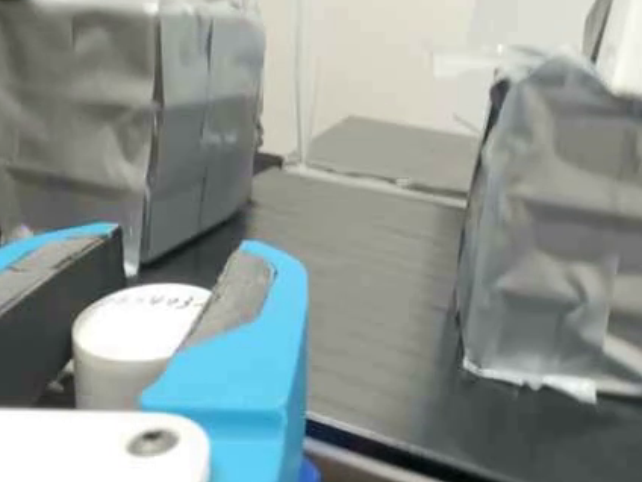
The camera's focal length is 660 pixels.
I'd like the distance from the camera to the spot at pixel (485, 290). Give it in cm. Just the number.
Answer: 24.1
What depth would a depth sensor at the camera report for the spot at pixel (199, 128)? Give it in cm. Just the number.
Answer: 31.2
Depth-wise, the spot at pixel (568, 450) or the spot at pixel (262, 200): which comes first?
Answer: spot at pixel (568, 450)
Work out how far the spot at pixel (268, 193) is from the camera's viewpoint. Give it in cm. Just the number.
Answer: 43.0
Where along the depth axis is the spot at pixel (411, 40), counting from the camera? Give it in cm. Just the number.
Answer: 101.3
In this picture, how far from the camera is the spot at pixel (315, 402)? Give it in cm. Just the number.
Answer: 22.4
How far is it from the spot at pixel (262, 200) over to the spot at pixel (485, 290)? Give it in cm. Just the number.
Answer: 20.4
